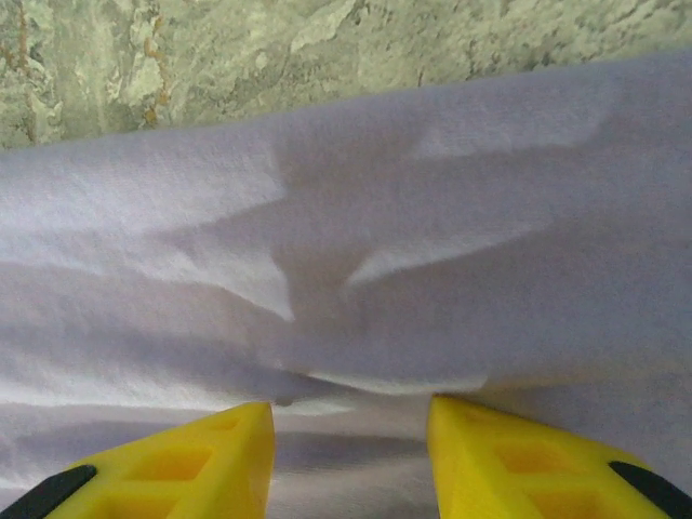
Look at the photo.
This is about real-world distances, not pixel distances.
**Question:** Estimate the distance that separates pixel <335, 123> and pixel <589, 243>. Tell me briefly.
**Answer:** About 2.0 in, straight-line.

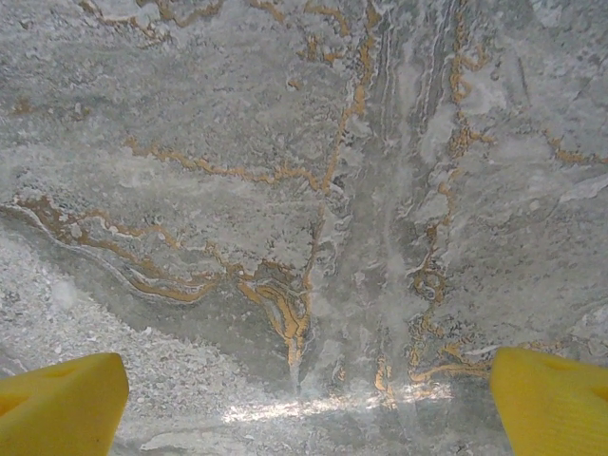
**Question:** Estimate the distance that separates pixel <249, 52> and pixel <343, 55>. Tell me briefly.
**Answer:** About 1.2 in, straight-line.

